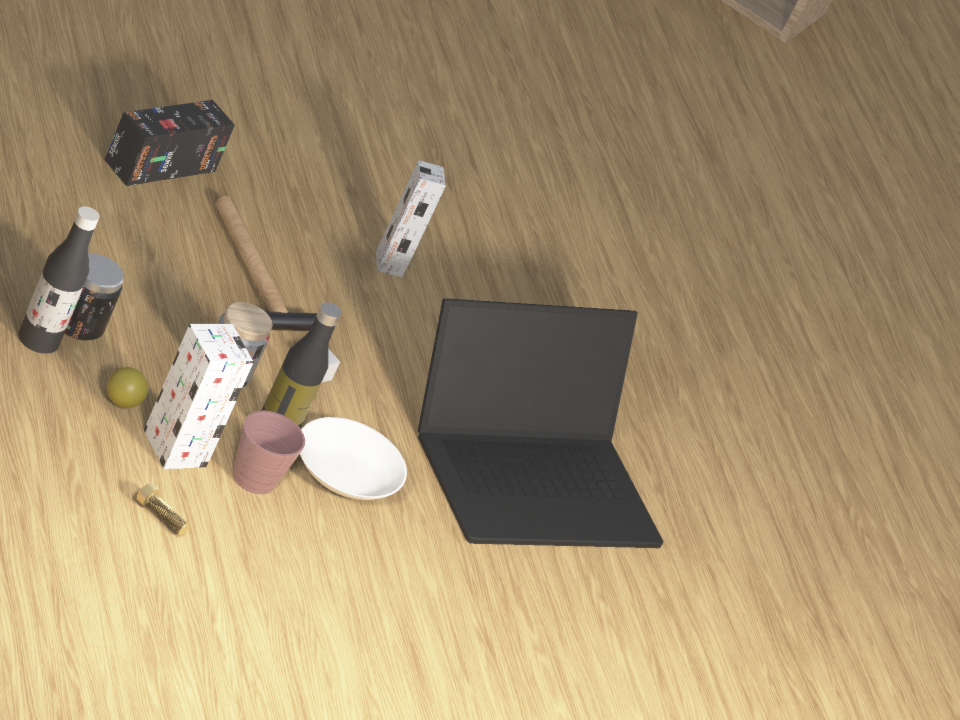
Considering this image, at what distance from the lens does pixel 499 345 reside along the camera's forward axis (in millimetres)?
5074

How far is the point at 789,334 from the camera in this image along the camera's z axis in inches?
221.95

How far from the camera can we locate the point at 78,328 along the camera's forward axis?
4921mm

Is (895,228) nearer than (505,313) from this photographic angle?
No

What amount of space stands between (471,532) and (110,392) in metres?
0.542

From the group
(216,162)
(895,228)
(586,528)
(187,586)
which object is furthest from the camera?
(895,228)

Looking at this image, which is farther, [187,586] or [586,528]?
[586,528]

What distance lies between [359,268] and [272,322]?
26.4 cm

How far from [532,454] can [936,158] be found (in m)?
1.441

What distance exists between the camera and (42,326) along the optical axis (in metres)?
4.858

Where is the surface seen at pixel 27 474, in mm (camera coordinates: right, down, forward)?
(-603, 153, 4682)

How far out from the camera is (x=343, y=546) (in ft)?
15.801

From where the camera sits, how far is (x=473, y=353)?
505.8cm

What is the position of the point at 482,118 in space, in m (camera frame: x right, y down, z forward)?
(0.004, -0.398, 5.782)

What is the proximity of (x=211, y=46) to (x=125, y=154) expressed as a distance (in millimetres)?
447

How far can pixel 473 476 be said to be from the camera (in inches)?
197.80

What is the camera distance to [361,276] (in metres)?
5.314
